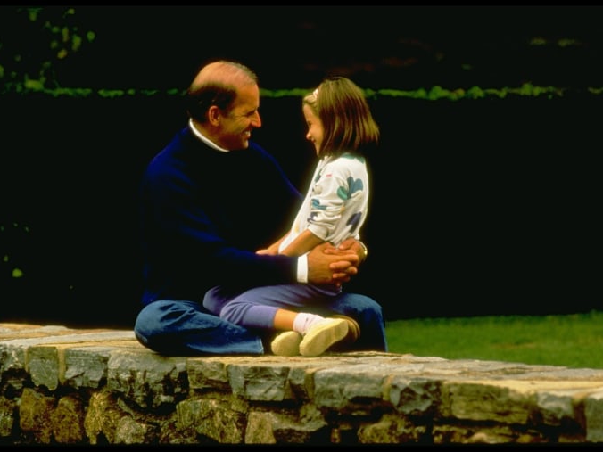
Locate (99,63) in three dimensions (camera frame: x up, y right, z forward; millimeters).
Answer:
(1305, -1624, 21352)

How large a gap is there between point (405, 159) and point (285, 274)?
33.4ft

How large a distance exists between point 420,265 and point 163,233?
34.6ft

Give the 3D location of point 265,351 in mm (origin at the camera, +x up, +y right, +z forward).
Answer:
(-516, -148, 10899)

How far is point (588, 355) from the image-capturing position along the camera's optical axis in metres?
17.3

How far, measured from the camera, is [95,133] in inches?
752

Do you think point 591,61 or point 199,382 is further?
point 591,61

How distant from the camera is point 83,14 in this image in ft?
67.0

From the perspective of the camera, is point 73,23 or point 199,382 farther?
point 73,23

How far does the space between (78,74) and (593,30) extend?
6717 mm

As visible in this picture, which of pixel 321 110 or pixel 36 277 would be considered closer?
pixel 321 110

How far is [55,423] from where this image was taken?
39.2ft

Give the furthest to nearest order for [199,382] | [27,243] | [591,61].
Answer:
[591,61]
[27,243]
[199,382]

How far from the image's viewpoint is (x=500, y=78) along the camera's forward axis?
981 inches

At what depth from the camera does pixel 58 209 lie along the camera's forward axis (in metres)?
19.2

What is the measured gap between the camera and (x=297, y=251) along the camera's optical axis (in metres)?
10.7

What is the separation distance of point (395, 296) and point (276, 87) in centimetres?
283

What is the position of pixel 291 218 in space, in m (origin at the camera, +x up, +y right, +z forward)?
(0.03, -0.05, 11.91)

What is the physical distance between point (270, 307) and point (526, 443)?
2.56 metres

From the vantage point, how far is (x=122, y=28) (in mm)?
21492

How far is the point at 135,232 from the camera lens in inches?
751

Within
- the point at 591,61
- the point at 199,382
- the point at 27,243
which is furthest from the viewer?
the point at 591,61

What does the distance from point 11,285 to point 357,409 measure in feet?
33.2
